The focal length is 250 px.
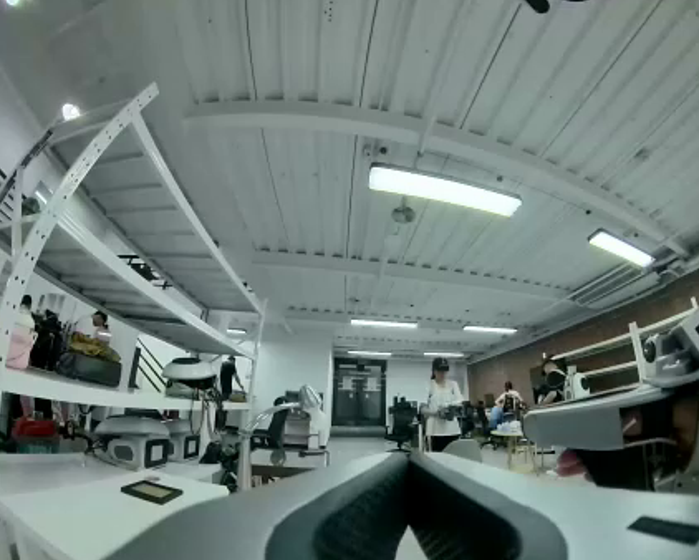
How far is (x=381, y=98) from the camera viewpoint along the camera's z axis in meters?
1.504

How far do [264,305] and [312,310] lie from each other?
8.417 ft

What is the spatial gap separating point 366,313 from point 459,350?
2055 mm

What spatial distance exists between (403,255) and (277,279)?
1994mm

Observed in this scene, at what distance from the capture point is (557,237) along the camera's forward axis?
2.272 metres

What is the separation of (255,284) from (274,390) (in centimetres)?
253.6

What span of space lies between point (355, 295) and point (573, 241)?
3.305 meters

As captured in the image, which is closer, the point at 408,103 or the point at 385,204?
the point at 408,103

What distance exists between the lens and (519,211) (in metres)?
2.100

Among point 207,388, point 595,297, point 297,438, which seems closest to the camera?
point 207,388

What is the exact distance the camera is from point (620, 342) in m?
2.462

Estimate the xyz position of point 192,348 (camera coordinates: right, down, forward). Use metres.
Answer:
(-1.326, 0.524, 1.942)

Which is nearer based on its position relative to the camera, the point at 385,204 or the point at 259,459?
the point at 259,459

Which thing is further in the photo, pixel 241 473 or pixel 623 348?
pixel 623 348

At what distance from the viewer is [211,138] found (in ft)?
6.083

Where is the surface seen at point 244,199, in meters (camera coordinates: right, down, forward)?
(-1.044, -0.802, 2.468)

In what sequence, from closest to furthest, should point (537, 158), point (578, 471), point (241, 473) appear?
point (578, 471)
point (241, 473)
point (537, 158)

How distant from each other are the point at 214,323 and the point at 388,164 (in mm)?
2034

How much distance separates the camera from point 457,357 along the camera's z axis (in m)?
4.716

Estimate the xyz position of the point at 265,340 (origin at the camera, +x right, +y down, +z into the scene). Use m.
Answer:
(-1.830, 1.256, 5.294)

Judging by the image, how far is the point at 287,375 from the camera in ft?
16.342

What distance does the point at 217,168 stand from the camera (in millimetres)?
2122

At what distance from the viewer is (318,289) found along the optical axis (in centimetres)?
413.5
